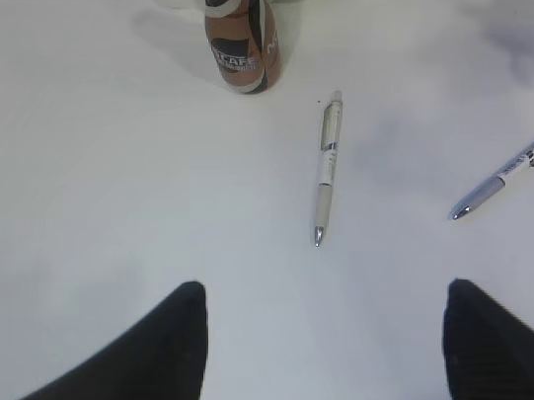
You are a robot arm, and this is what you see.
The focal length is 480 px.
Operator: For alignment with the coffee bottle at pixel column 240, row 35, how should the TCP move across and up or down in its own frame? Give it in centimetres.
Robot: You'd move 6.3 centimetres to the left and 4.8 centimetres up.
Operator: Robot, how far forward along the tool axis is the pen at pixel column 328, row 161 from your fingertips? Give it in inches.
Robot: 12.1 inches.
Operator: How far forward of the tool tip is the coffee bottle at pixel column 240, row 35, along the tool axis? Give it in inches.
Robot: 11.4 inches from the fingertips.
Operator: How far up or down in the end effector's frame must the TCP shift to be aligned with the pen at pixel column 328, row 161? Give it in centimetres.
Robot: The TCP, moving up or down in the end effector's frame to center on the pen at pixel column 328, row 161, needs to go 6.0 centimetres down.
